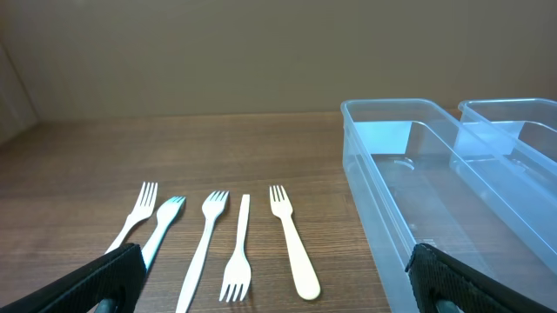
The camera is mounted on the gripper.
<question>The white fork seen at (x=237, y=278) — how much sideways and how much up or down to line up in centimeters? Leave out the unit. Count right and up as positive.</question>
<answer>(-4.1, -15.6)</answer>
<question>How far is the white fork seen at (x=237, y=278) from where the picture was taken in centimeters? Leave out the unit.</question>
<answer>27.6</answer>
